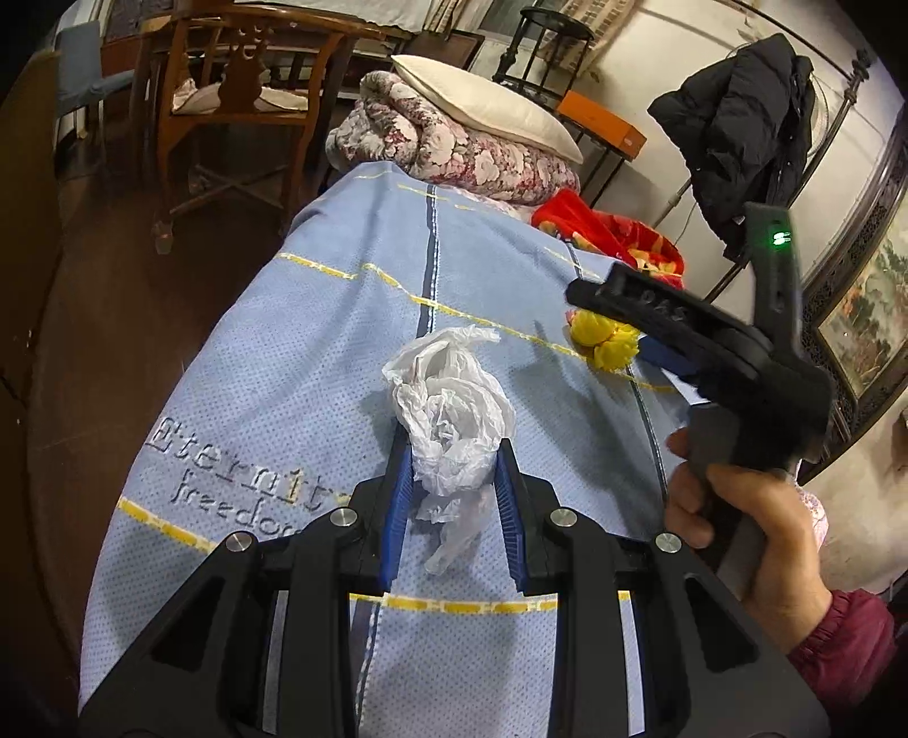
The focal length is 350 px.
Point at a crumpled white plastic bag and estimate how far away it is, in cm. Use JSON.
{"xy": [452, 415], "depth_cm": 12.1}
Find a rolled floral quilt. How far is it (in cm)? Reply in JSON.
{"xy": [454, 154], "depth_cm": 74.7}
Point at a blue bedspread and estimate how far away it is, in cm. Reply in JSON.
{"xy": [318, 364], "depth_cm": 15.0}
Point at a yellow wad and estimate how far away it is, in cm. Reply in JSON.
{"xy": [602, 341], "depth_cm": 22.7}
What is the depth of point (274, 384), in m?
0.135
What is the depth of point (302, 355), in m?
0.149
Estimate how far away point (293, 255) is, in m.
0.188
